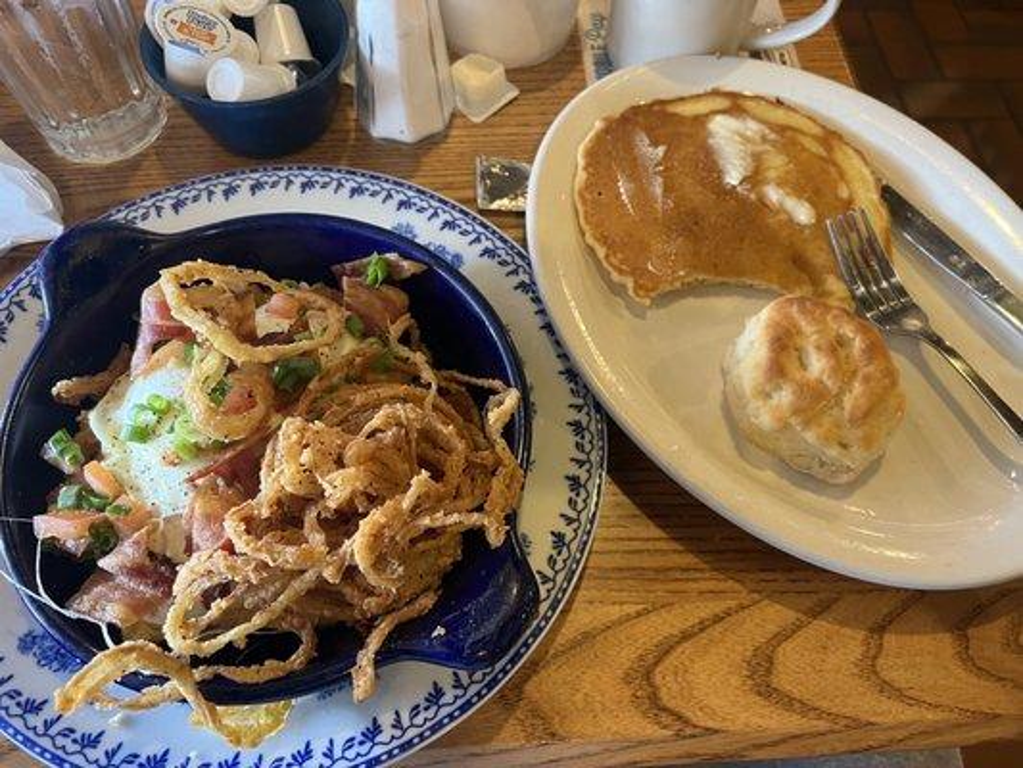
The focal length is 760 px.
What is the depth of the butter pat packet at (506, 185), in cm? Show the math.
Edges: (503, 158), (503, 212)
True span ≈ 2.5 cm
Span in the image = 212 - 158 = 54 px
Distance = focal length × true span / span in the image = 760 × 2.5 / 54 = 35.2 cm
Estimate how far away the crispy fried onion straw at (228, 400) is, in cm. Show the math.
Edges: (213, 347), (213, 441)
True span ≈ 2.9 cm
Span in the image = 441 - 347 = 94 px
Distance = focal length × true span / span in the image = 760 × 2.9 / 94 = 23.4 cm
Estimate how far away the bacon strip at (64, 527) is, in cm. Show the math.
Edges: (32, 520), (105, 520)
True span ≈ 2.2 cm
Span in the image = 105 - 32 = 73 px
Distance = focal length × true span / span in the image = 760 × 2.2 / 73 = 22.9 cm
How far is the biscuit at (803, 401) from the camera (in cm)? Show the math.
Edges: (814, 297), (814, 478)
True span ≈ 6.5 cm
Span in the image = 478 - 297 = 181 px
Distance = focal length × true span / span in the image = 760 × 6.5 / 181 = 27.3 cm
